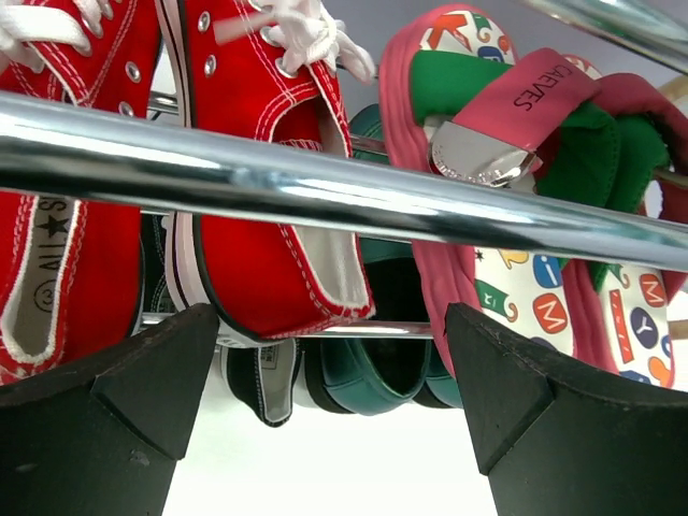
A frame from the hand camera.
Can you tell how far the spot at [584, 495] is from the camera?
1: 69 mm
2: 44 mm

1

Can you tell how far the spot at [5, 233] is from the camera?
1: 126 mm
2: 186 mm

1

Can you tell how far the spot at [101, 166] is from the camera?
1: 21 mm
2: 47 mm
3: 224 mm
4: 102 mm

2

Can you tell how far the spot at [284, 38] is from the camera?
1: 149 mm
2: 93 mm

1

Can you tell how far the spot at [47, 353] is from the camera?
1: 207 mm
2: 112 mm

2

Can you tell how far the spot at [513, 231] is from the camera?
1: 16 mm
2: 33 mm
3: 67 mm
4: 8 mm

3

How far does the camera sit from the spot at [328, 433]?
1: 225 mm
2: 127 mm
3: 396 mm
4: 72 mm

3

